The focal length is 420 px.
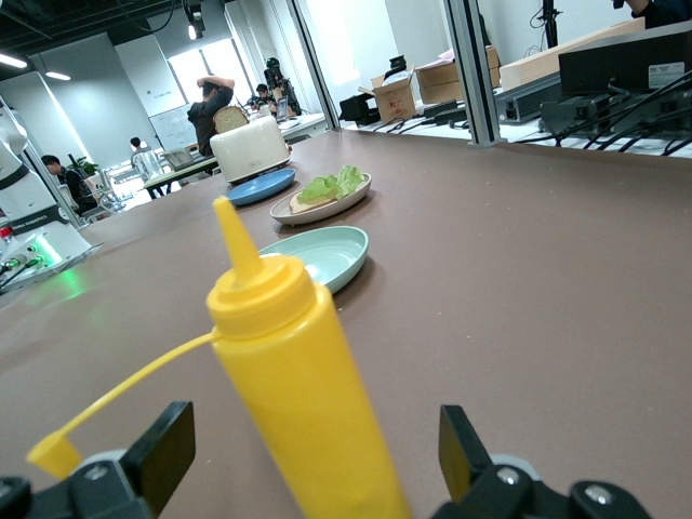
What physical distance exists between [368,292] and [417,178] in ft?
1.250

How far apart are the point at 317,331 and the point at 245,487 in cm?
17.1

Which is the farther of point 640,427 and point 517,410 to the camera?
point 517,410

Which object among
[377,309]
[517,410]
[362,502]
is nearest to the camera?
[362,502]

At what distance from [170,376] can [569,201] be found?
18.33 inches

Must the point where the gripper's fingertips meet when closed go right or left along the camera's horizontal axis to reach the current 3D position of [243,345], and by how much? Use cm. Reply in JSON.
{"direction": "left", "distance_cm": 2.4}

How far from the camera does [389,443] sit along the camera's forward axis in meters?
0.252

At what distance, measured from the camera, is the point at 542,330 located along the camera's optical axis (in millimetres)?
298

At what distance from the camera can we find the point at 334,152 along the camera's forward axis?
51.93 inches

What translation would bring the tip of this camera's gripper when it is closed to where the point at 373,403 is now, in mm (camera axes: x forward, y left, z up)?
(124, -28, -38)

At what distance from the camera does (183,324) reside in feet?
1.676

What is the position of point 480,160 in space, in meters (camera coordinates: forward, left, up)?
(0.730, -0.231, 0.176)

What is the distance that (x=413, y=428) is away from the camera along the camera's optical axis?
0.844ft

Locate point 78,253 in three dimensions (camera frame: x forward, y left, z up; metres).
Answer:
(1.097, 0.715, 0.020)

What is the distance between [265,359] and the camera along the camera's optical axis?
138 mm

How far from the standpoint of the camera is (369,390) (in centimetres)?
30.0

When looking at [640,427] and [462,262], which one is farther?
[462,262]

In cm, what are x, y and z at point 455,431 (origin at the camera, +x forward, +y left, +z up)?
(12.7, -3.3, -5.2)

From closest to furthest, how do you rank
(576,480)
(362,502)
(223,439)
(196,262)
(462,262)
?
(362,502)
(576,480)
(223,439)
(462,262)
(196,262)

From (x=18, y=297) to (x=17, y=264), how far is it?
16.5cm

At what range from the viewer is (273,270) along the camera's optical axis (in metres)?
0.146

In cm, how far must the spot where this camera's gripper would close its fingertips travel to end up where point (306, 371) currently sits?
3.1

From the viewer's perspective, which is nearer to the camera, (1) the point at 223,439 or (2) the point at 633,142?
(1) the point at 223,439

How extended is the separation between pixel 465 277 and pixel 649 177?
25.7 centimetres

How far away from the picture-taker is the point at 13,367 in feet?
1.840

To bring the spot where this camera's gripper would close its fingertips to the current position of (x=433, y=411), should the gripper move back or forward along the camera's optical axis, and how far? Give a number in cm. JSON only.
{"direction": "forward", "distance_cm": 10.0}

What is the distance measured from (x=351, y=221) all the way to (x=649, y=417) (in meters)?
0.489
